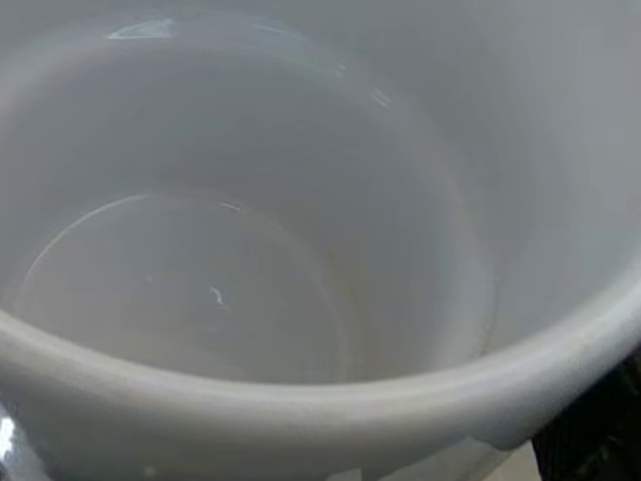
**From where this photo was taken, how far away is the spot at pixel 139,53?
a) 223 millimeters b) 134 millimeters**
b

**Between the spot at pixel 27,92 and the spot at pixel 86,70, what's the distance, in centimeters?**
1.0 centimeters

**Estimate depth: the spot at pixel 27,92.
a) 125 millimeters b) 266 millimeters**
a

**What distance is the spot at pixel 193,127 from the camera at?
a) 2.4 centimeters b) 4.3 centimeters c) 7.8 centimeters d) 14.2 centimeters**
d

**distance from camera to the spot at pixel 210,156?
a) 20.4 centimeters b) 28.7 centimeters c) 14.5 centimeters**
c

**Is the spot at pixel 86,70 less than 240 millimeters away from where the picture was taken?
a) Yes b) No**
a

